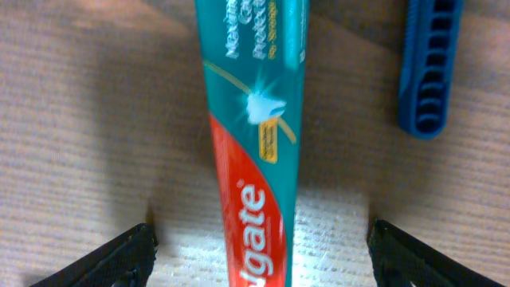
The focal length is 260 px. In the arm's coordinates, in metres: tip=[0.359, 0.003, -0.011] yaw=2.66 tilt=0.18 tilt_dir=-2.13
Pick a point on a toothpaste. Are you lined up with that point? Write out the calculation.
Toothpaste: at (252, 30)
Going straight down, the gripper lands at: (254, 235)
Error right in the image ≈ -0.002 m
Error up in the image ≈ 0.068 m
Image right, in the arm's axes = (cos(yaw), sin(yaw)) = (cos(2.66), sin(2.66)) = (-0.886, 0.463)
Image up, in the arm's axes = (-sin(yaw), cos(yaw)) = (-0.463, -0.886)
Move = error right × image right + error up × image up = -0.002 × (-0.886, 0.463) + 0.068 × (-0.463, -0.886) = (-0.030, -0.061) m
Goal = tip + move = (0.359, 0.003) + (-0.030, -0.061) = (0.329, -0.058) m
Length of the move = √((-0.030)² + (-0.061)²) = 0.068 m
Lined up (within 0.02 m)? 0.068 ≥ 0.02, so no
